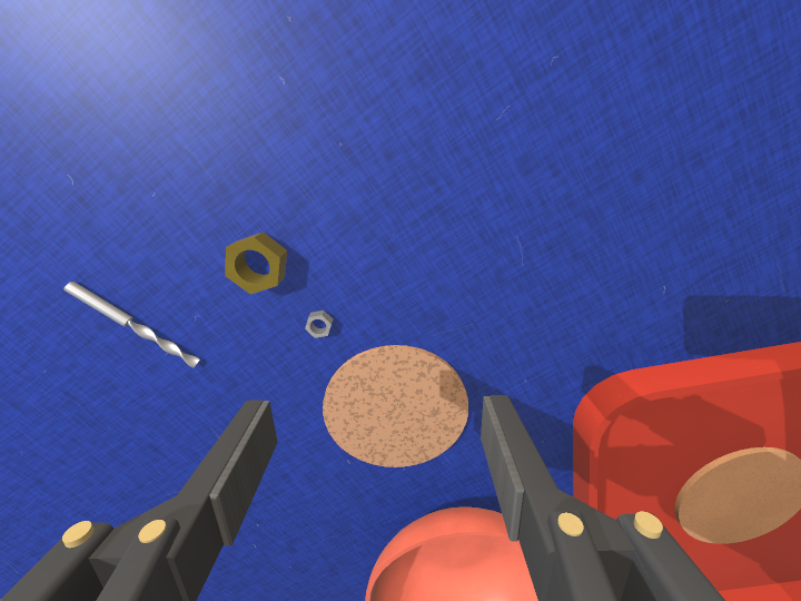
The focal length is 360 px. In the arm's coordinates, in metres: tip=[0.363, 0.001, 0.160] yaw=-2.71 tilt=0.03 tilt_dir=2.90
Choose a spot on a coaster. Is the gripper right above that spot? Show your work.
Coaster: at (395, 406)
Where the gripper would land: (384, 308)
Gap right in the image ≈ 0.004 m
Gap up in the image ≈ -0.063 m
Image right, in the arm's axes = (cos(yaw), sin(yaw)) = (cos(-2.71), sin(-2.71)) = (-0.908, -0.418)
Image up, in the arm's axes = (-sin(yaw), cos(yaw)) = (0.418, -0.908)
Move = gap right × image right + gap up × image up = 0.004 × (-0.908, -0.418) + (-0.063) × (0.418, -0.908) = (-0.030, 0.056) m
Goal = tip + move = (0.363, 0.001) + (-0.030, 0.056) = (0.333, 0.057) m
Length of the move = √((-0.030)² + 0.056²) = 0.064 m
Lined up (within 0.02 m)? 0.064 ≥ 0.02, so no
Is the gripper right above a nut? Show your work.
Nut: at (318, 331)
Where the gripper would land: (384, 308)
Gap right in the image ≈ -0.037 m
Gap up in the image ≈ -0.011 m
Image right, in the arm's axes = (cos(yaw), sin(yaw)) = (cos(-2.71), sin(-2.71)) = (-0.908, -0.418)
Image up, in the arm's axes = (-sin(yaw), cos(yaw)) = (0.418, -0.908)
Move = gap right × image right + gap up × image up = -0.037 × (-0.908, -0.418) + (-0.011) × (0.418, -0.908) = (0.029, 0.025) m
Goal = tip + move = (0.363, 0.001) + (0.029, 0.025) = (0.392, 0.026) m
Length of the move = √(0.029² + 0.025²) = 0.038 m
Lined up (within 0.02 m)? 0.038 ≥ 0.02, so no
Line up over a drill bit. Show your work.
Drill bit: at (126, 321)
Where the gripper would land: (384, 308)
Gap right in the image ≈ -0.140 m
Gap up in the image ≈ 0.000 m
Image right, in the arm's axes = (cos(yaw), sin(yaw)) = (cos(-2.71), sin(-2.71)) = (-0.908, -0.418)
Image up, in the arm's axes = (-sin(yaw), cos(yaw)) = (0.418, -0.908)
Move = gap right × image right + gap up × image up = -0.140 × (-0.908, -0.418) + 0.000 × (0.418, -0.908) = (0.127, 0.059) m
Goal = tip + move = (0.363, 0.001) + (0.127, 0.059) = (0.490, 0.060) m
Length of the move = √(0.127² + 0.059²) = 0.140 m
Lined up before the move (within 0.02 m)? 0.140 ≥ 0.02, so no
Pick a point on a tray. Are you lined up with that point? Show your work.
Tray: at (690, 442)
Where the gripper would land: (384, 308)
Gap right in the image ≈ 0.197 m
Gap up in the image ≈ -0.102 m
Image right, in the arm's axes = (cos(yaw), sin(yaw)) = (cos(-2.71), sin(-2.71)) = (-0.908, -0.418)
Image up, in the arm's axes = (-sin(yaw), cos(yaw)) = (0.418, -0.908)
Move = gap right × image right + gap up × image up = 0.197 × (-0.908, -0.418) + (-0.102) × (0.418, -0.908) = (-0.222, 0.010) m
Goal = tip + move = (0.363, 0.001) + (-0.222, 0.010) = (0.141, 0.011) m
Length of the move = √((-0.222)² + 0.010²) = 0.222 m
Lined up (within 0.02 m)? 0.222 ≥ 0.02, so no
